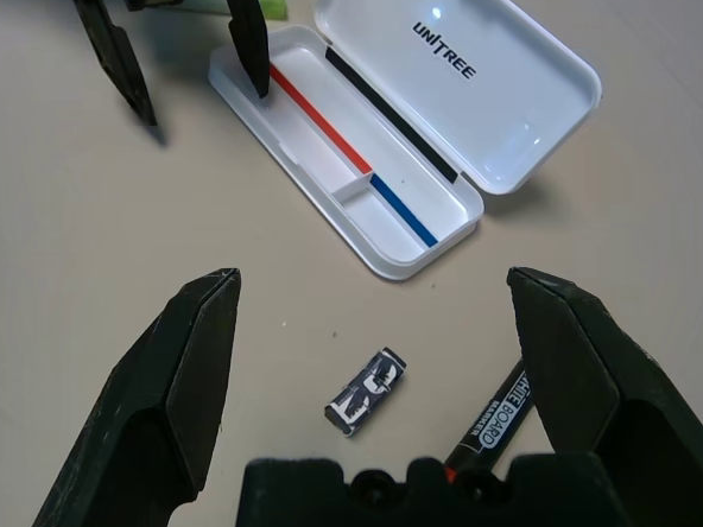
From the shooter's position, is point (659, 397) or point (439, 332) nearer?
point (659, 397)

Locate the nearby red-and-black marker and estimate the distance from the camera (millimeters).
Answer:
[491, 430], 221 millimeters

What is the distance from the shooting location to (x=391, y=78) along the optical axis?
0.306 metres

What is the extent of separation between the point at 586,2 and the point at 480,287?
0.397 metres

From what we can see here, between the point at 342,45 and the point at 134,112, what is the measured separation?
0.469 feet

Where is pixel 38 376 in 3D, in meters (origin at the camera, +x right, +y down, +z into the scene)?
(-0.133, 0.048, 0.194)

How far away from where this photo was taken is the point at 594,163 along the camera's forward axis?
356 mm

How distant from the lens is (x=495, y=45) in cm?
26.7

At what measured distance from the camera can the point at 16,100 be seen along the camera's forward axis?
258 millimetres

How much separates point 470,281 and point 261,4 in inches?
10.03

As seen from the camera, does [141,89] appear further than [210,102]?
No

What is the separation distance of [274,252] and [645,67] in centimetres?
42.0

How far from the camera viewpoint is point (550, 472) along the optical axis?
0.202 ft

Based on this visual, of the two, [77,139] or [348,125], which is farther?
[348,125]

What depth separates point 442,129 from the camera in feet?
0.967

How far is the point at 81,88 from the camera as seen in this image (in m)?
0.274

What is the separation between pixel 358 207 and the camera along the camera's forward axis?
276 millimetres

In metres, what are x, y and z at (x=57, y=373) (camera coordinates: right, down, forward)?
(-0.126, 0.047, 0.196)
